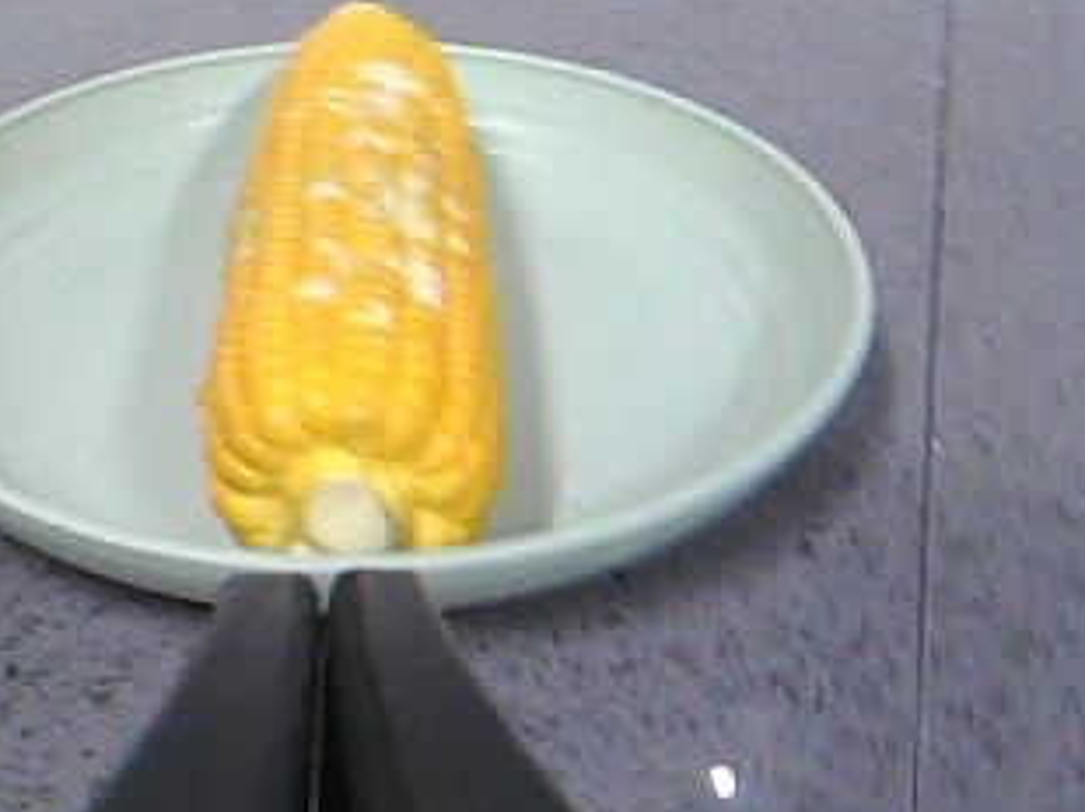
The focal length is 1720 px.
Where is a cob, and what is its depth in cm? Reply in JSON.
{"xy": [348, 400], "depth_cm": 27.5}
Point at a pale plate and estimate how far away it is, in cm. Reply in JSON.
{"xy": [29, 302], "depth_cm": 36.4}
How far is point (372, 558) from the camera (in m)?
0.264
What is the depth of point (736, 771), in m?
0.262
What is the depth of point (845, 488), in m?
0.321
